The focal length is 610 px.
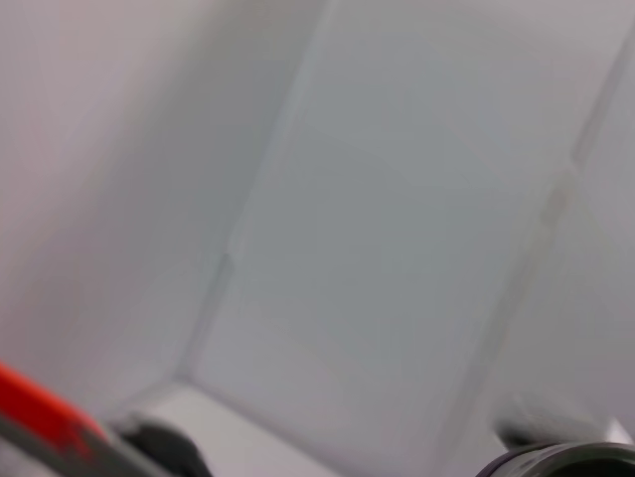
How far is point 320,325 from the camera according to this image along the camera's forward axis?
3.011 feet

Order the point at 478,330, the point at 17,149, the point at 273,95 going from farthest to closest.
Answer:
the point at 478,330, the point at 273,95, the point at 17,149

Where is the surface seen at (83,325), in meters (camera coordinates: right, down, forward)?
(-0.222, 0.083, 0.582)

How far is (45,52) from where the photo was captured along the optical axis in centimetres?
39.9

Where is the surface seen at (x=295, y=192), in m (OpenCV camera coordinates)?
(-0.033, -0.069, 0.917)

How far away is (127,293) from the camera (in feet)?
2.10

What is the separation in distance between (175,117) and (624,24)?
622 mm

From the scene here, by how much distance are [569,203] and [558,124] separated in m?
0.11

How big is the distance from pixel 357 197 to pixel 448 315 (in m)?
0.21

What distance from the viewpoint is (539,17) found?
0.85 m

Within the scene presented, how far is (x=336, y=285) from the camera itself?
91.1cm

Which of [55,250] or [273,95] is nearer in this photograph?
[55,250]

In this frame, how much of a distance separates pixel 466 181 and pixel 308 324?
0.31 m

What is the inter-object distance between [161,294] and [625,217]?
617mm

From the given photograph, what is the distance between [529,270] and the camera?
862mm

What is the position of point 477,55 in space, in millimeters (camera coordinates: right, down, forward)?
(223, -255, 864)

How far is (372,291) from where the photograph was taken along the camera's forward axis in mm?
902

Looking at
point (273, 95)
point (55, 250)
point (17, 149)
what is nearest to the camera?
point (17, 149)

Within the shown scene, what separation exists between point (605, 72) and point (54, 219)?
2.366ft

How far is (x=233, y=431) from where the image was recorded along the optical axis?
0.90 metres

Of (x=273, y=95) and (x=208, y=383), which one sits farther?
(x=208, y=383)

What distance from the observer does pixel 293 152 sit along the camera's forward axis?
0.92 meters
